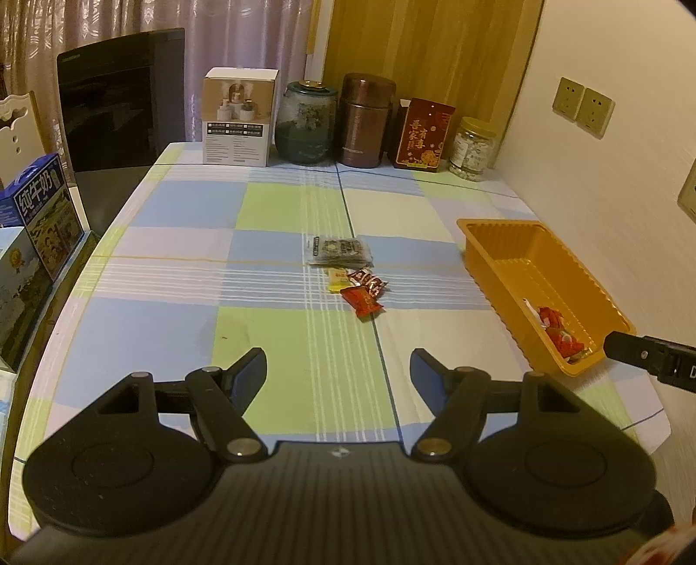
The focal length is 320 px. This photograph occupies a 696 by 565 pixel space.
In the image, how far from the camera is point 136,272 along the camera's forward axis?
36.4 centimetres

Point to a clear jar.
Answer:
[472, 148]

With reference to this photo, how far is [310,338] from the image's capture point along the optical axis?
13.48 inches

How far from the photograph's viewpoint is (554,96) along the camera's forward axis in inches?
21.49

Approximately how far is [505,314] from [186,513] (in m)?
0.419

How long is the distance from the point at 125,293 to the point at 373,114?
0.546 meters

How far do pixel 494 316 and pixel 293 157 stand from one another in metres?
0.484

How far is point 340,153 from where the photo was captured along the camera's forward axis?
66.5 centimetres

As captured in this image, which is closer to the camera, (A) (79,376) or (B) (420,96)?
(A) (79,376)

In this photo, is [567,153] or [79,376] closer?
[79,376]

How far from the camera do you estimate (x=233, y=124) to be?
54.3cm

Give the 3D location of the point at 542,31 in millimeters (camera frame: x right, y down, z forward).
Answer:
(510, -611, 515)

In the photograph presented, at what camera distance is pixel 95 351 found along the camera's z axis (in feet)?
0.889

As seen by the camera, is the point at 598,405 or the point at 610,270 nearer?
the point at 598,405

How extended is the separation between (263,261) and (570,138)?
0.671 metres

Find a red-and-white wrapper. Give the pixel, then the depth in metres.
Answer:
(370, 283), 0.400 metres

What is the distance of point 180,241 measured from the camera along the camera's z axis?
0.420m

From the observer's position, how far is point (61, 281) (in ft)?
2.091

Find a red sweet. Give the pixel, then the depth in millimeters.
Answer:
[362,302], 375 millimeters

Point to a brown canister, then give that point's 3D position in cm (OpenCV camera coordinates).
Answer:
(366, 122), at (5.6, -30.9, 60.8)

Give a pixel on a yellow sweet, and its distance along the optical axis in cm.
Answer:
(338, 280), 40.1 cm

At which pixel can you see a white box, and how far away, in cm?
(240, 117), 53.6 cm

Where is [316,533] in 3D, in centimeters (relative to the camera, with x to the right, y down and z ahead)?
(-0.3, 4.0, 3.8)
